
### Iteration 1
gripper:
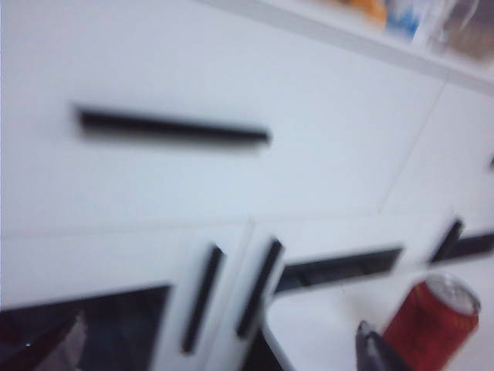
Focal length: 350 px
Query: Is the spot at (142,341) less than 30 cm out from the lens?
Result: No

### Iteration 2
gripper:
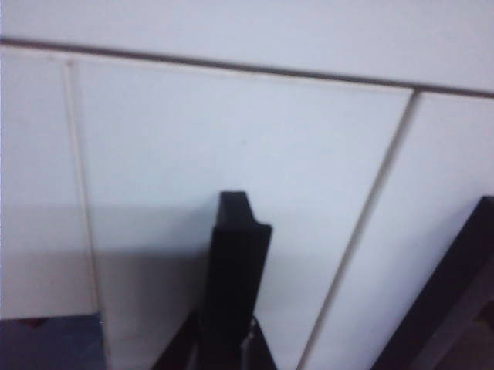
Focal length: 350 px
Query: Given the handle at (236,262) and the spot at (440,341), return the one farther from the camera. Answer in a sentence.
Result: The spot at (440,341) is the more distant one.
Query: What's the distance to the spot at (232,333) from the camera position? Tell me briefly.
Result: Looks like 8.2 cm.

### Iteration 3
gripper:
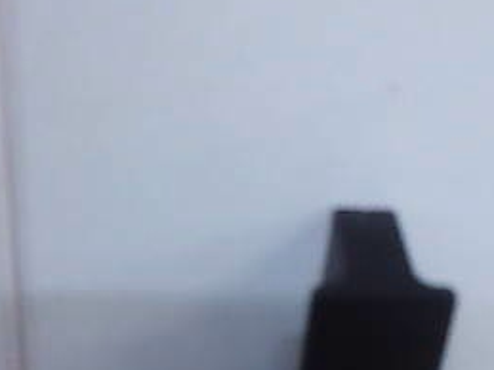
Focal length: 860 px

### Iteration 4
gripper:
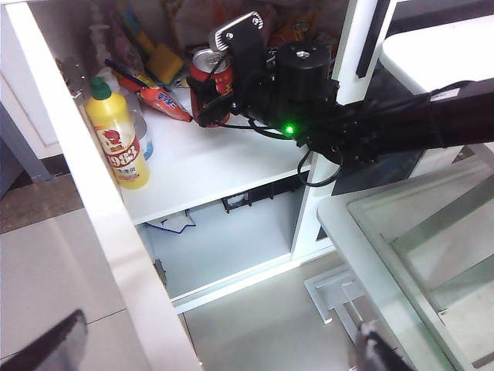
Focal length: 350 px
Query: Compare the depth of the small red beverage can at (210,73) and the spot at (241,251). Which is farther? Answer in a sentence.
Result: It would be the spot at (241,251).
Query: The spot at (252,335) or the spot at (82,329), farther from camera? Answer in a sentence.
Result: The spot at (252,335) is further.

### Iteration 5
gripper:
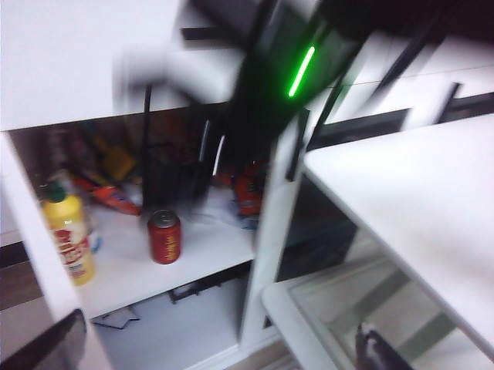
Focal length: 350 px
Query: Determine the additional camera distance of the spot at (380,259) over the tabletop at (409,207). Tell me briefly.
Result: About 41.2 cm.
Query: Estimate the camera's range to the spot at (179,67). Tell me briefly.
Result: 43.8 cm or so.
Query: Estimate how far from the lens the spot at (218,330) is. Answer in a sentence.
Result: It's roughly 108.1 cm from the lens.

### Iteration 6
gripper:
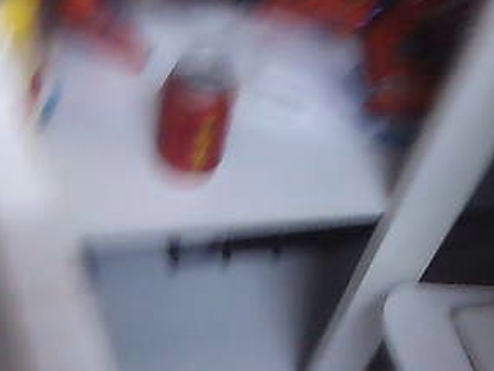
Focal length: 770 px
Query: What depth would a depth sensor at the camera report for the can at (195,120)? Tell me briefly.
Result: 68.3 cm from the camera.
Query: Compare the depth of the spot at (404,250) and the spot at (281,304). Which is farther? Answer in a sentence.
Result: I think the spot at (281,304).
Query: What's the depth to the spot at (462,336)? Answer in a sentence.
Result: It's about 80.5 cm away.
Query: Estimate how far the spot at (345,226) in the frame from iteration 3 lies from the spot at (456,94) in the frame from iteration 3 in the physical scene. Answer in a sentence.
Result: The distance is about 1.6 cm.
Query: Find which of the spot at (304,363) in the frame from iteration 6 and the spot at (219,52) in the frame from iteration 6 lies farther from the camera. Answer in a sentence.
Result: The spot at (304,363) in the frame from iteration 6, it's more distant.
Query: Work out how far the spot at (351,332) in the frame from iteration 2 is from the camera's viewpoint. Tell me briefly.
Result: Roughly 11.9 cm from the viewpoint.
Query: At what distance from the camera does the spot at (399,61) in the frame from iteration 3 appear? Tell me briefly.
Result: 7.7 cm or so.
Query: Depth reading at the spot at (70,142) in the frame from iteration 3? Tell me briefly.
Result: Around 8.3 cm.
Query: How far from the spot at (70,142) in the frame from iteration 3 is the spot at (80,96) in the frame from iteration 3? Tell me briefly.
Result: Straight line: 0.5 cm.
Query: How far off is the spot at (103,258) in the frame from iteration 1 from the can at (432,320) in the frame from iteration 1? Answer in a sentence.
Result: It's about 29.8 cm.
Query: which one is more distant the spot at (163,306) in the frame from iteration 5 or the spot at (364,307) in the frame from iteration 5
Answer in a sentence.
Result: The spot at (163,306) in the frame from iteration 5 is the more distant one.
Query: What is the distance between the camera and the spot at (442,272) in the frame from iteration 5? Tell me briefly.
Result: 44.3 cm, roughly.
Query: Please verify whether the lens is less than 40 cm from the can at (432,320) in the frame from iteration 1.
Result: Yes
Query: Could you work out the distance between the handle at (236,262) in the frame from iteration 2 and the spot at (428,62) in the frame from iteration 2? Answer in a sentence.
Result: They're about 5.6 cm apart.
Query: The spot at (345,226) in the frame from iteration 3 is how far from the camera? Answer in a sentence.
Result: That's 8.2 cm.
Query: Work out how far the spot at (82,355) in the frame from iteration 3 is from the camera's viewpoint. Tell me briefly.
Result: Around 9.5 cm.
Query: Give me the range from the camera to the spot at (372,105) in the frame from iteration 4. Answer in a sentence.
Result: I'd say 36.4 cm.
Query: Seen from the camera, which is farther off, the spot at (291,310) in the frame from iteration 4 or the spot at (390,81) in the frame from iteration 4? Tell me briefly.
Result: the spot at (291,310) in the frame from iteration 4
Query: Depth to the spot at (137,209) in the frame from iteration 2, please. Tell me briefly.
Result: Around 7.9 cm.
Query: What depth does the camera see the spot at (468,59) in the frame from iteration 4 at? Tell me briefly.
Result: Depth: 47.5 cm.
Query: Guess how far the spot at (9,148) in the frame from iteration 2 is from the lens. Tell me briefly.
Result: 6.9 cm, roughly.
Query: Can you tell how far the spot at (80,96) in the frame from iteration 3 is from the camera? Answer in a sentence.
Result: The camera is 8.1 cm from the spot at (80,96) in the frame from iteration 3.
